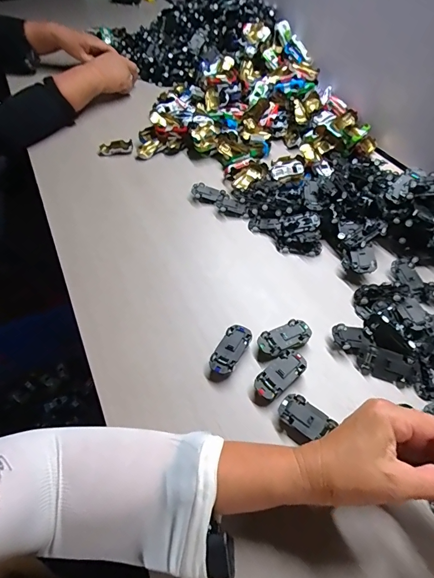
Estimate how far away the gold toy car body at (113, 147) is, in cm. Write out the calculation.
Edges: (98, 149), (133, 146)
Actual size ≈ 6.9 cm
Apparent size = √((133 − 98)² + (149 − 146)²) = 35 px
Focal length ≈ 360 px
Distance from the camera = focal length × actual size ÷ apparent size = 360 × 6.9 ÷ 35 = 71.0 cm
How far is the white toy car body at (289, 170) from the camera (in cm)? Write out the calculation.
Edges: (270, 174), (303, 165)
Actual size ≈ 5.8 cm
Apparent size = √((303 − 270)² + (174 − 165)²) = 34 px
Distance from the camera = focal length × actual size ÷ apparent size = 360 × 5.8 ÷ 34 = 61.4 cm
